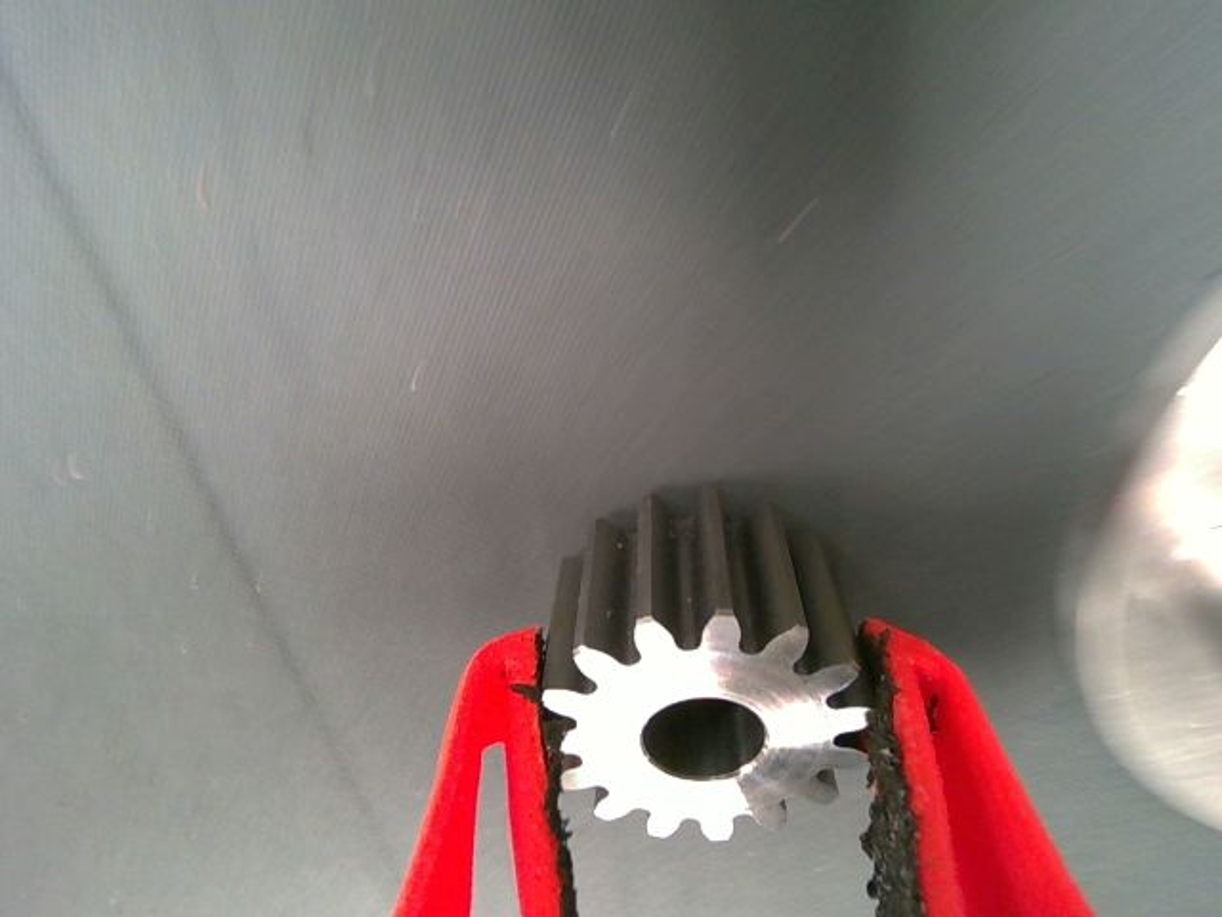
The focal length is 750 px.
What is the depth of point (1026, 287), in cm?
8.5
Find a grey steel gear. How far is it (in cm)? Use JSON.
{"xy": [701, 654], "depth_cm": 8.2}
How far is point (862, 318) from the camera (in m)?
0.09
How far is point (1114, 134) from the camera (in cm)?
7.6
